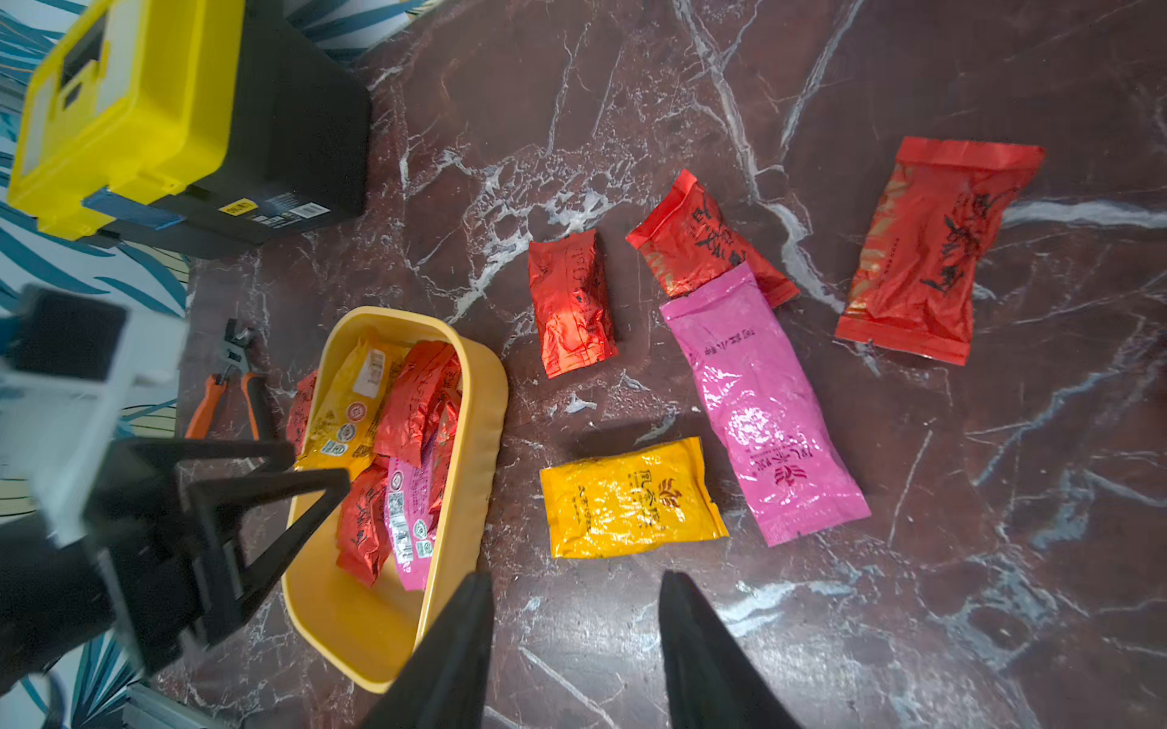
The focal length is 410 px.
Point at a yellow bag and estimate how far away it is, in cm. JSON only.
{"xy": [626, 505], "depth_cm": 24.7}
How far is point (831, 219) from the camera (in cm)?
24.6
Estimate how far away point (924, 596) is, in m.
0.208
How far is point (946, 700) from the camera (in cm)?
20.0
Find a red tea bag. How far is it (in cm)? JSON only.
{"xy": [687, 241], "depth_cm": 25.0}
